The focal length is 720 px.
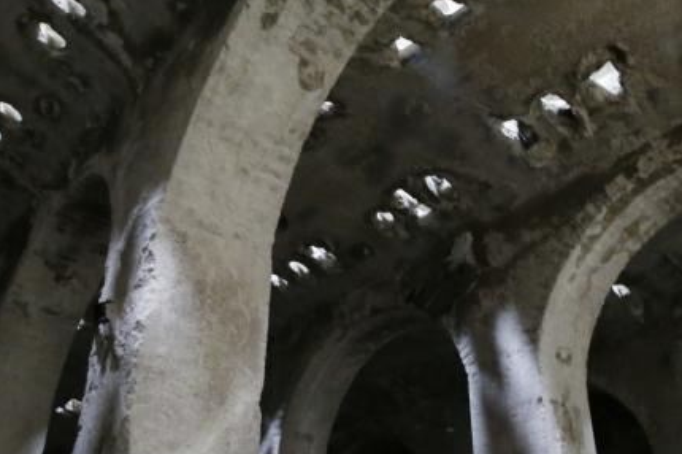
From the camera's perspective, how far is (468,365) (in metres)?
7.67

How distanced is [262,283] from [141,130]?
5.95 feet

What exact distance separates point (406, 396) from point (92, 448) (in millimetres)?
10771

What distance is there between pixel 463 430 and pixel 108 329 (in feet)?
36.3

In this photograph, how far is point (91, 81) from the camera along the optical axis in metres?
6.16

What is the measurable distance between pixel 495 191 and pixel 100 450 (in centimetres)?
518

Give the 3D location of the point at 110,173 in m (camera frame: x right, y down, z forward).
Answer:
(-1.80, -0.40, 5.69)

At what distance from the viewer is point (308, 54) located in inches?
180

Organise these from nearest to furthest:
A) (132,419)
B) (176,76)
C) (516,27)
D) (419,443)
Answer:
(132,419)
(176,76)
(516,27)
(419,443)

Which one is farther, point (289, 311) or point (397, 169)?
point (289, 311)

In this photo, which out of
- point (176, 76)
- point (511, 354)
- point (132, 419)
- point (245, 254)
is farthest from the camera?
point (511, 354)

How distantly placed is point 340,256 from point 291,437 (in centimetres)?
268

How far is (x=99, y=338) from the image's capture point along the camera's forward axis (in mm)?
4241

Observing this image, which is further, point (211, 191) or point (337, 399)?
point (337, 399)

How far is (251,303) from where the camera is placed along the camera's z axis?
3993mm

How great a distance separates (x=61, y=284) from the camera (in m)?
7.19

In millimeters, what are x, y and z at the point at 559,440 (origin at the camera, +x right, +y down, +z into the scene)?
(2051, 2011, 6527)

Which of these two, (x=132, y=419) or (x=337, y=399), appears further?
(x=337, y=399)

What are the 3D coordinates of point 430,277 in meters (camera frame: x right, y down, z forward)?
(1.08, 0.62, 8.52)

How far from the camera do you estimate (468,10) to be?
585cm

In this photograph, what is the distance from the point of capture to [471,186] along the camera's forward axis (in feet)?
25.2

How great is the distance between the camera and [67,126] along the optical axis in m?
6.67

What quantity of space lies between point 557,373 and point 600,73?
9.43 ft
